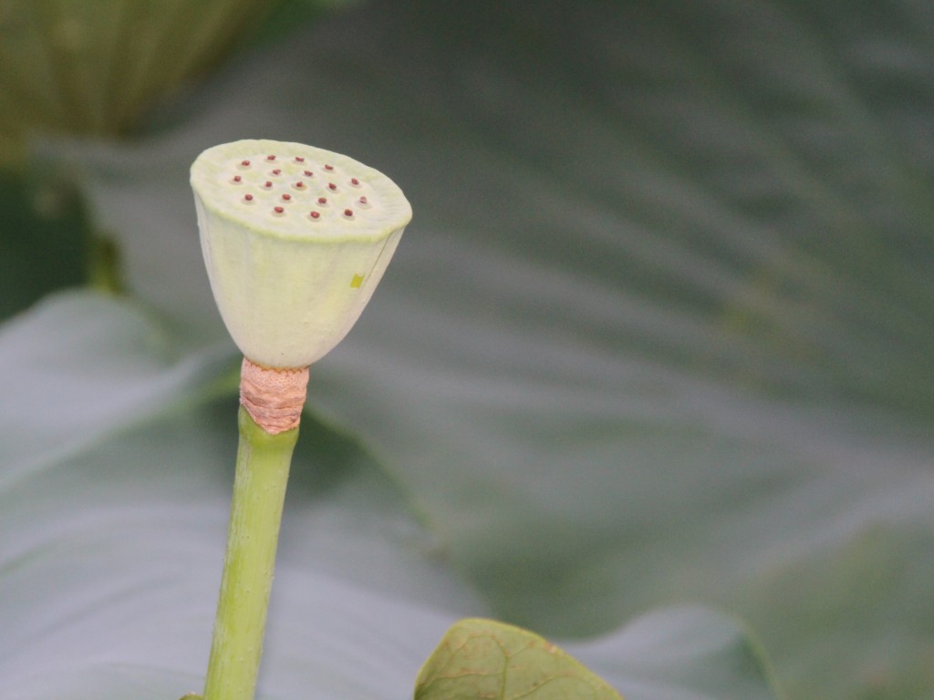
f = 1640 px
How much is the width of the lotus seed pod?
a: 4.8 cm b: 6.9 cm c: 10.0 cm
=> b
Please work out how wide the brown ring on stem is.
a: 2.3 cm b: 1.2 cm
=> a
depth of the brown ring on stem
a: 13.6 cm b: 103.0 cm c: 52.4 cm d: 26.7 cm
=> c
